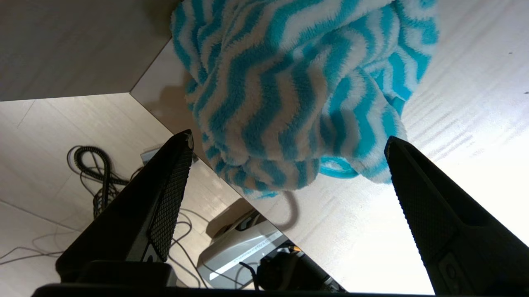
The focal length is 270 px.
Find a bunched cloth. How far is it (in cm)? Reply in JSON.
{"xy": [297, 82], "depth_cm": 13.2}
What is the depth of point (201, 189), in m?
1.112
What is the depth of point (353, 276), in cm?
29.4
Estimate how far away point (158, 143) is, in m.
1.069
